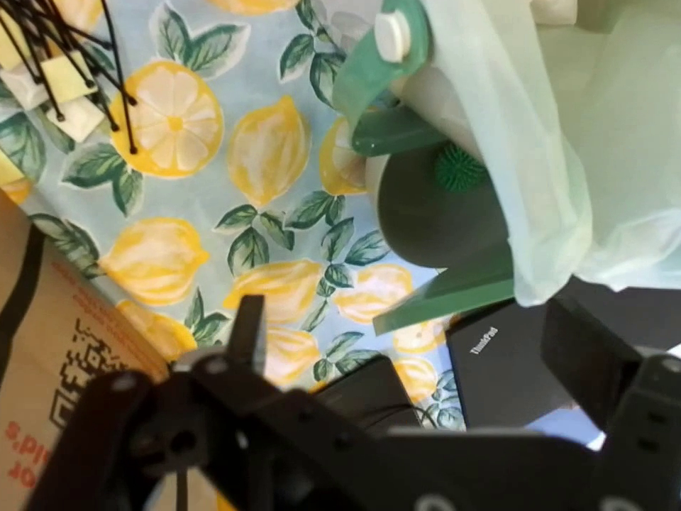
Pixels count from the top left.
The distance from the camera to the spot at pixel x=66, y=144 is 31.0 cm.
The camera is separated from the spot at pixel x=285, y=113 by 35.5 cm.
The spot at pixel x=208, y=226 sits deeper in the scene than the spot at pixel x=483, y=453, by 27.9 cm.
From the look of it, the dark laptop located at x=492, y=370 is 57.9 cm from the camera.
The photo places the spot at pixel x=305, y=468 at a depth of 8.2 cm.
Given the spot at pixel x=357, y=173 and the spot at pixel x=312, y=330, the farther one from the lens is the spot at pixel x=312, y=330.
